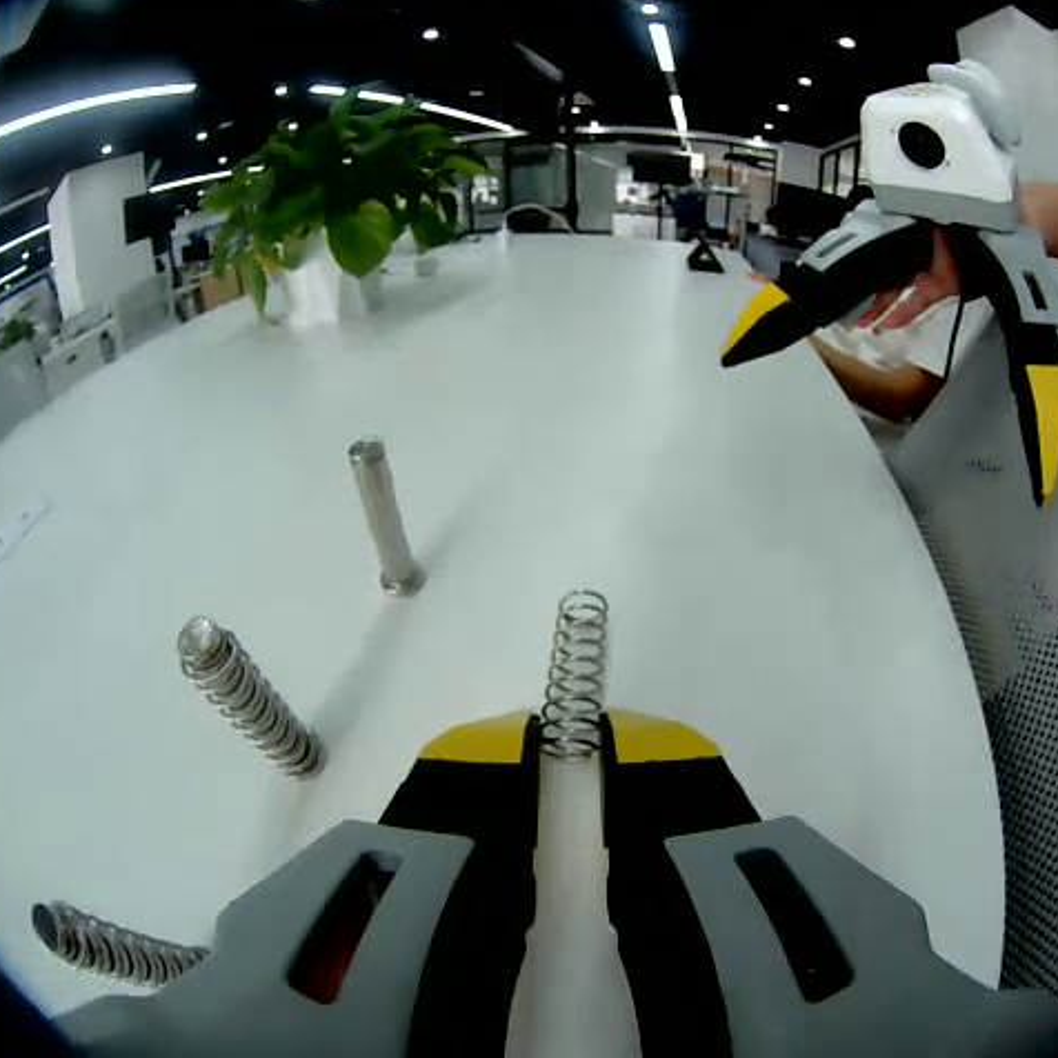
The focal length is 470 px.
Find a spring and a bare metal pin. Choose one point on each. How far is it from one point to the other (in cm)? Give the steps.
Spring: at (576, 670), depth ≈ 14.0 cm
Bare metal pin: at (378, 518), depth ≈ 14.7 cm
Offset in the image plane ≈ 8.0 cm
Depth offset = 14.7 − 14.0 = 0.7 cm
Straight-line distance = √(offset in the image plane² + depth offset²) = √(8.0² + 0.7²) = 8.0 cm
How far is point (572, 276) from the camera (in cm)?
69.6
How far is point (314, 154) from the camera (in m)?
0.35
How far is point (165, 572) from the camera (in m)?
0.17
